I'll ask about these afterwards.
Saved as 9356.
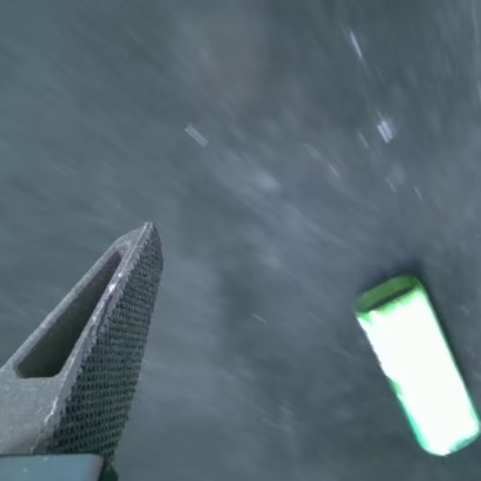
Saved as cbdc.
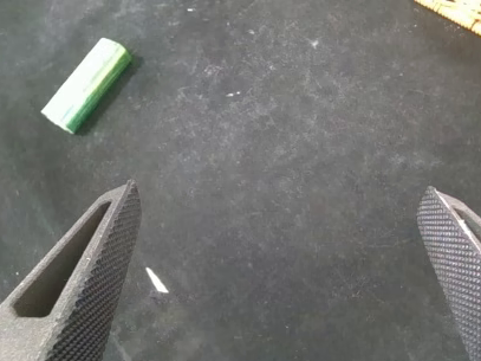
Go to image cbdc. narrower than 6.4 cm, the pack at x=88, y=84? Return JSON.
{"result": true}
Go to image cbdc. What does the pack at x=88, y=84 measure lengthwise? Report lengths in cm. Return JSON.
{"result_cm": 8.4}
